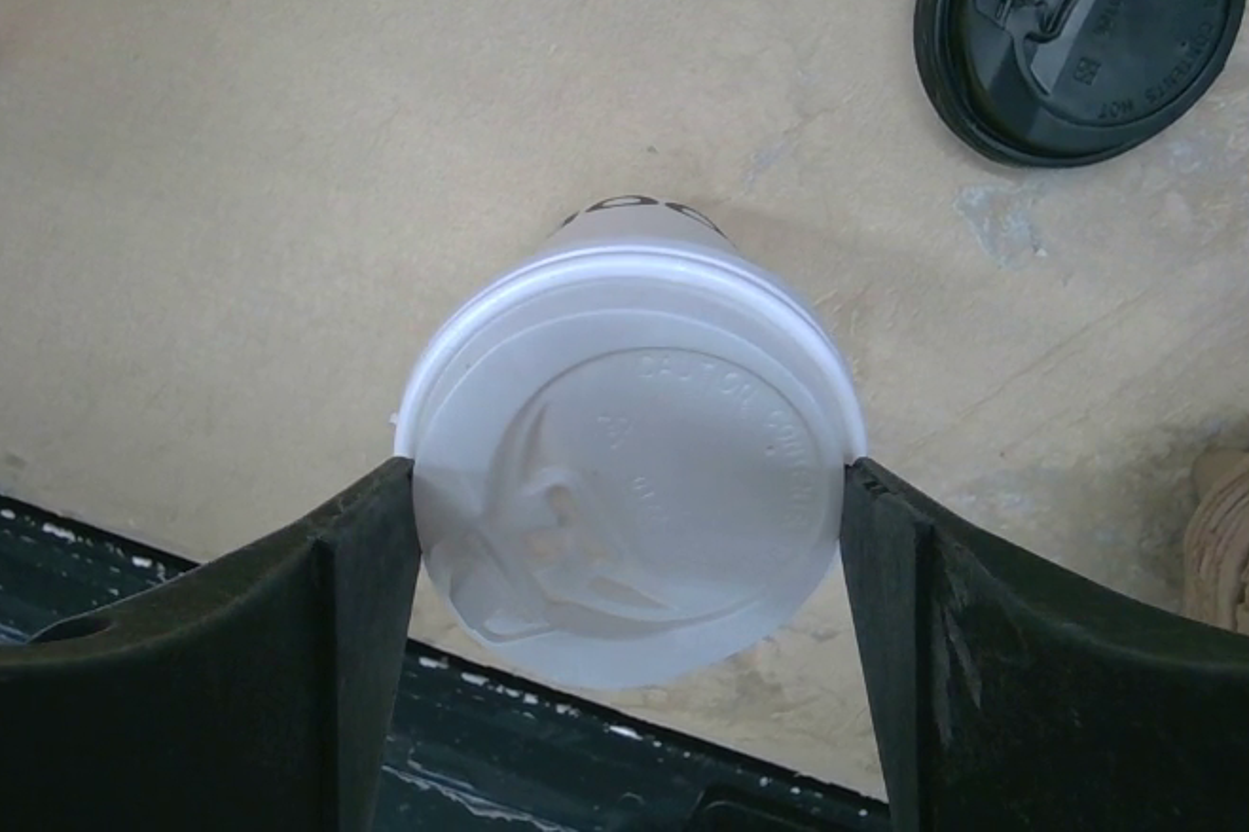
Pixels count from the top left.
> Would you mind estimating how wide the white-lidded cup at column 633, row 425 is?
8.4 centimeters
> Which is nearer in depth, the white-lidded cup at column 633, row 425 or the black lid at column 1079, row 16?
The white-lidded cup
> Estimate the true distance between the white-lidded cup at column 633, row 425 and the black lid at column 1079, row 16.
19.3 centimeters
